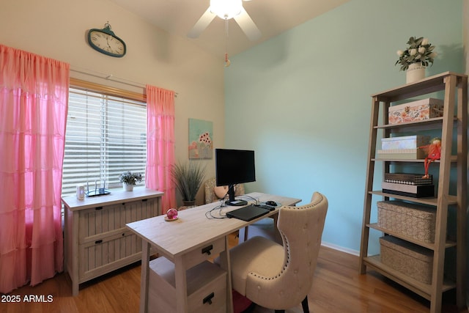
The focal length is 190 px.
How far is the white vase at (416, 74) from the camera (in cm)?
158.6
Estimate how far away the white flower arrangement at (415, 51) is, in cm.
158.1
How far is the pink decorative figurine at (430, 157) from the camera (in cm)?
144.4
